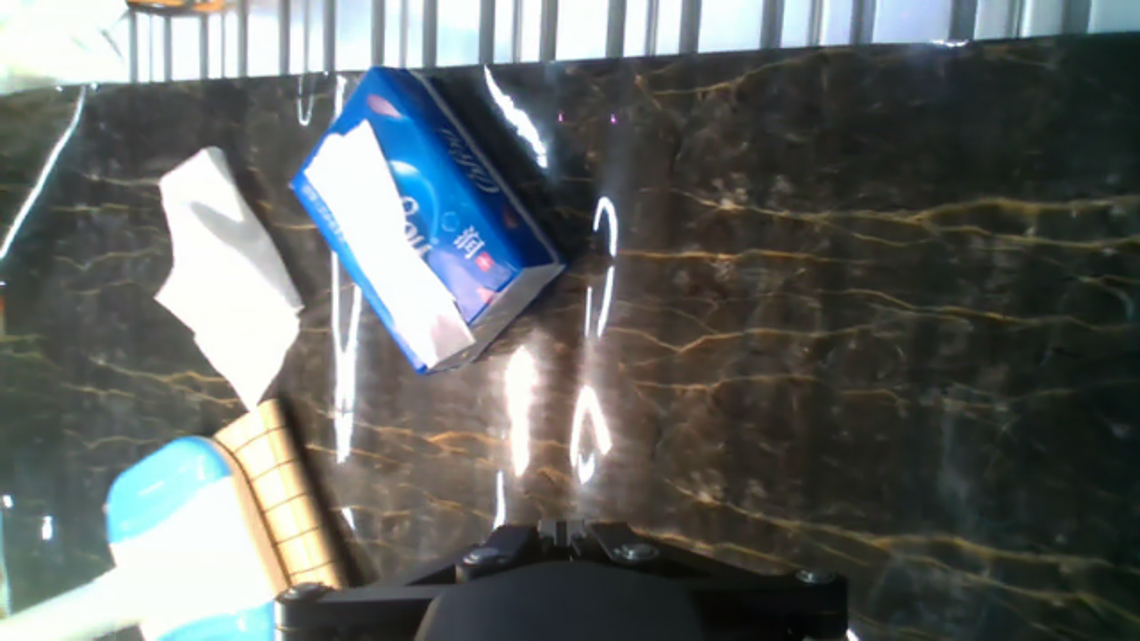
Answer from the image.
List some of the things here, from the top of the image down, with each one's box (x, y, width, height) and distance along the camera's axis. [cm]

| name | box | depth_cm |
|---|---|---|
| blue tissue pack | [290, 68, 275, 306] | 40.2 |
| white tissue | [305, 119, 171, 250] | 43.4 |
| white tissue | [155, 148, 148, 262] | 54.4 |
| blue and white brush | [0, 438, 287, 203] | 55.6 |

